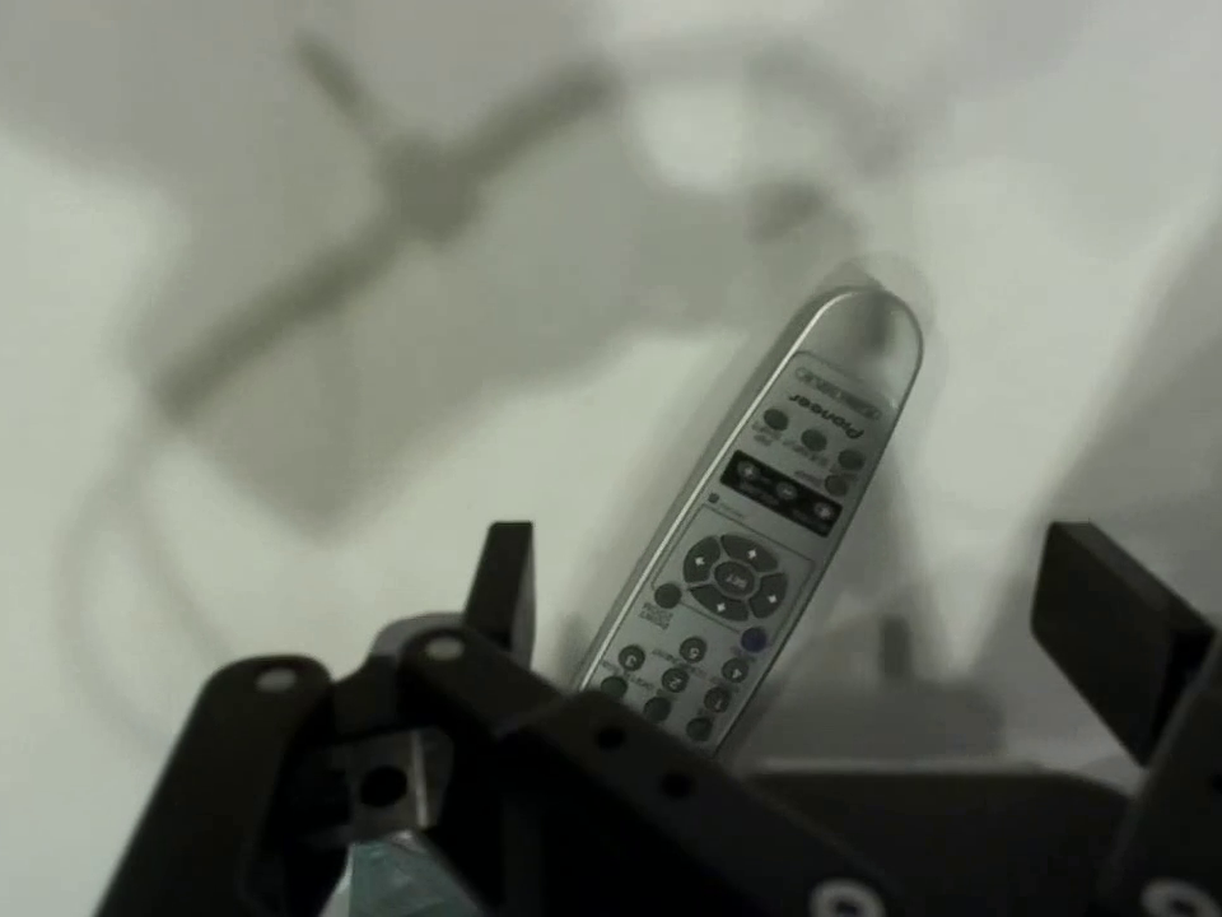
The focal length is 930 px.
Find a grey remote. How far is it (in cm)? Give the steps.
Position in the image: (747, 521)
Opposite edges: (693, 468), (839, 548)
Size in pixels = √((839 - 693)² + (548 - 468)²) = 166 px
Actual size ≈ 4.6 cm
Depth = focal length × actual size / size in pixels = 930 × 4.6 / 166 = 25.8 cm
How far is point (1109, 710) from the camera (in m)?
0.138
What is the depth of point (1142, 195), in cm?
26.8
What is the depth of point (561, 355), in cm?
26.3
